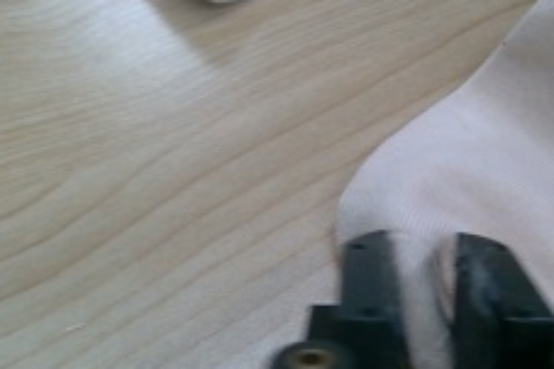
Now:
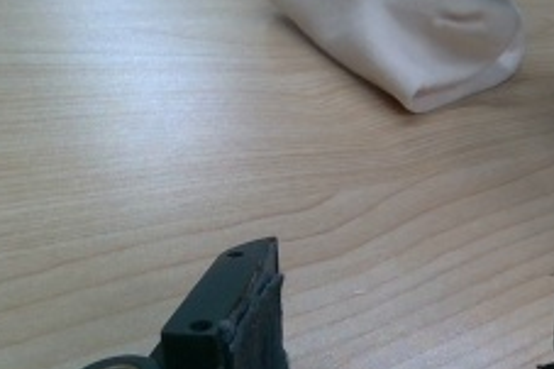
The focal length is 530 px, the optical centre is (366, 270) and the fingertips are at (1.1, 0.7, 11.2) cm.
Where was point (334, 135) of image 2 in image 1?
[80, 86]
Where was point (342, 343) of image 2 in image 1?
out of view
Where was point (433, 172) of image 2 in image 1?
[221, 113]
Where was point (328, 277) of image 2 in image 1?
[31, 313]
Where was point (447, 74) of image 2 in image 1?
out of view
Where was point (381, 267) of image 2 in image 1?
[115, 281]
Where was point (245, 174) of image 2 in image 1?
out of view
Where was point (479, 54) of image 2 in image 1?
out of view
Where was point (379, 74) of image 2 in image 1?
out of view
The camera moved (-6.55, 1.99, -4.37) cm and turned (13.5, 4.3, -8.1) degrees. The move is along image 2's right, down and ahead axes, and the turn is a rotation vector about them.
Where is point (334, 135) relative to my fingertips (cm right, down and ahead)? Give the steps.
In image 1: (80, 86)
Lens distortion: small
With the camera's turn undone = (80, 86) rotated by (-13.5, -4.3, 8.1) degrees = (66, 173)
Shift in x = 66 - 334 = -268 px
Pixels from centre = 66 - 366 = -300 px
Depth = (focal length × move right - pixels from centre × move ahead) / shift = (530 × (-6.55) - (-300) × (-4.37)) / (-268) = (-3471.5 - 1311) / (-268) = -4782.5 / (-268) = 17.8 cm
Right of the camera = (x - centre x) × depth / focal length = (334 - 366) × 17.8 / 530 = -1.1 cm
Down from the camera = (y - centre y) × depth / focal length = (135 - 270) × 17.8 / 530 = -4.5 cm
From the fingertips = (right, down, depth) - fingertips = (-1.1, -4.5, 17.8) - (1.1, 0.7, 11.2) = (-2.2, -5.2, 6.6) cm
Would the fingertips close on that exact spot? no
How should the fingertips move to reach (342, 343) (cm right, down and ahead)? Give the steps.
In image 1: out of view, so can't triangulate
Estimated depth ≈ 12.6 cm
Right of the camera = (x - centre x) × depth / focal length = (342 - 366) × 12.6 / 530 = -0.6 cm
Down from the camera = (y - centre y) × depth / focal length = (343 - 270) × 12.6 / 530 = 1.7 cm
From the fingertips = (right, down, depth) - fingertips = (-0.6, 1.7, 12.6) - (1.1, 0.7, 11.2) = (-1.7, 1.0, 1.4) cm
Would the fingertips close on that exact spot? maybe
